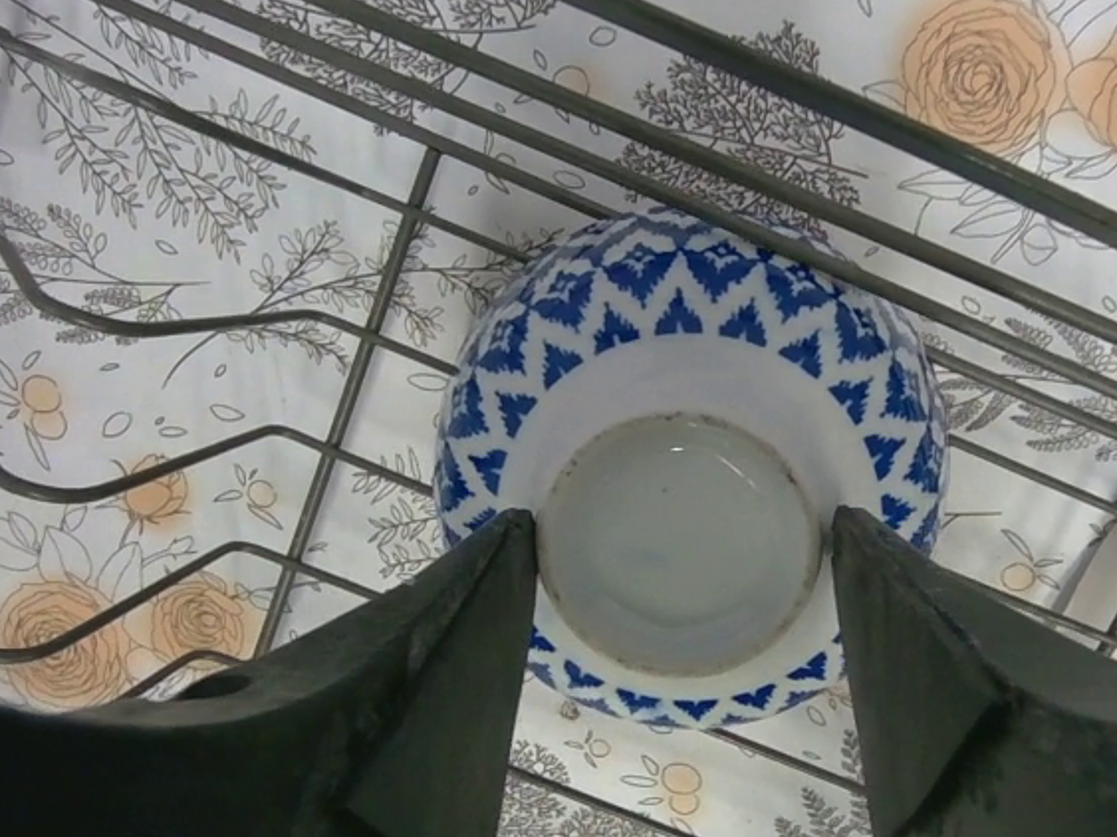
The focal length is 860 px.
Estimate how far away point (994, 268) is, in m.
0.21
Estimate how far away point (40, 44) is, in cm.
21.1
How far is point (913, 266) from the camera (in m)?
0.21
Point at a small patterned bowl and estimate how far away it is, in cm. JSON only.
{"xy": [693, 314], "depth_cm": 14.7}
